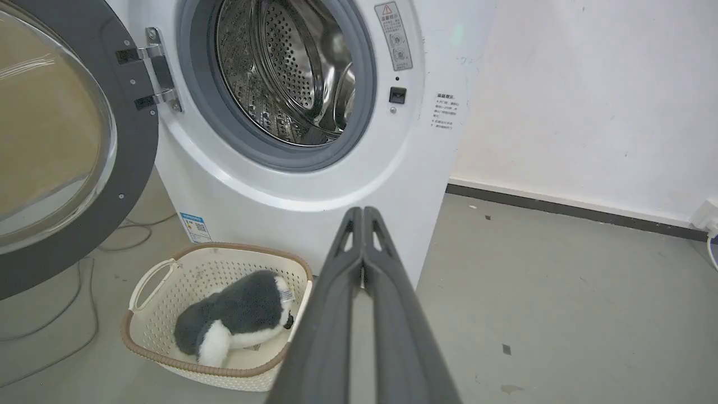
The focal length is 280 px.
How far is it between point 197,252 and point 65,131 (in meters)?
0.309

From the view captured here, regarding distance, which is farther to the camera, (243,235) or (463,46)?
(243,235)

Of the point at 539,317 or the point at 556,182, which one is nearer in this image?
the point at 539,317

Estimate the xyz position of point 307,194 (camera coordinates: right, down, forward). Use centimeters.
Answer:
(-9.9, -1.4, 54.5)

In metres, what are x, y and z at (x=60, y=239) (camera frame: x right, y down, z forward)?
(-0.434, 0.054, 0.378)

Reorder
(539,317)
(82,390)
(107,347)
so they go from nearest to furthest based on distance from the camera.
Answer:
(82,390), (107,347), (539,317)

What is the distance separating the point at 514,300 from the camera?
68.3 centimetres

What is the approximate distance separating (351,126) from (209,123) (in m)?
0.283

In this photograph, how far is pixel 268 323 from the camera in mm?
509

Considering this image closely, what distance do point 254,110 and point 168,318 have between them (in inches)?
19.98

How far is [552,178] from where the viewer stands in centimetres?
88.3

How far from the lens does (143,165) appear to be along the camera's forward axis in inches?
18.80

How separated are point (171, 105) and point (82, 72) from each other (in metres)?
0.153

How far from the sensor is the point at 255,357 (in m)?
0.522

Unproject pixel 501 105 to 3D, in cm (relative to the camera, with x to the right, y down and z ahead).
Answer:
(42.2, -28.3, 79.6)

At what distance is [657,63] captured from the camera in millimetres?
637

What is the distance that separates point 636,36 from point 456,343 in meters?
0.849

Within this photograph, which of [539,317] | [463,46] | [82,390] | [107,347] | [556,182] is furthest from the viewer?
[556,182]

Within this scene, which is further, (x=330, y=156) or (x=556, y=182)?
(x=556, y=182)

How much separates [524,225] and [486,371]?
53.6 cm

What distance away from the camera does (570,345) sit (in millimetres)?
591

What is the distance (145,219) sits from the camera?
873 millimetres

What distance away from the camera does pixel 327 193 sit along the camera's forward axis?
53.0cm
